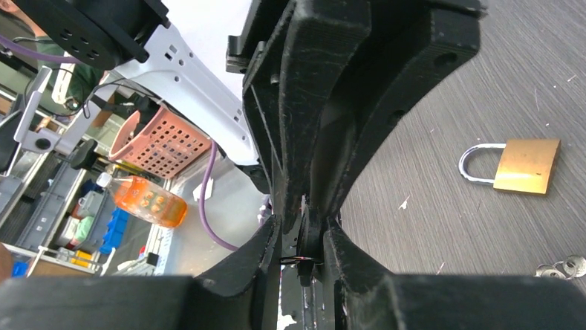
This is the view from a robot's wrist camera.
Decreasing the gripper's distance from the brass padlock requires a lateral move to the right.
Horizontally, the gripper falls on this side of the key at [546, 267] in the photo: left
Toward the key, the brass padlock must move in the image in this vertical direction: down.
